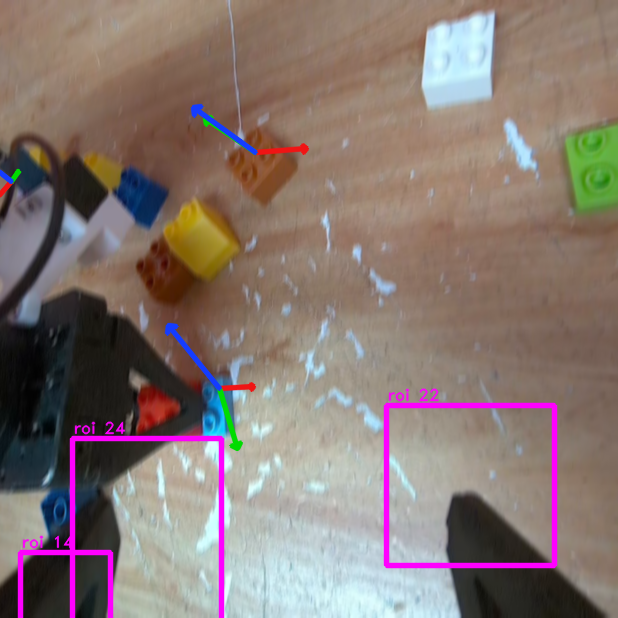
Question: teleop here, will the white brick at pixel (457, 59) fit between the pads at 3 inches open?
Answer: Yep.

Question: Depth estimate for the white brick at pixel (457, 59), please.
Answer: 7.8 inches.

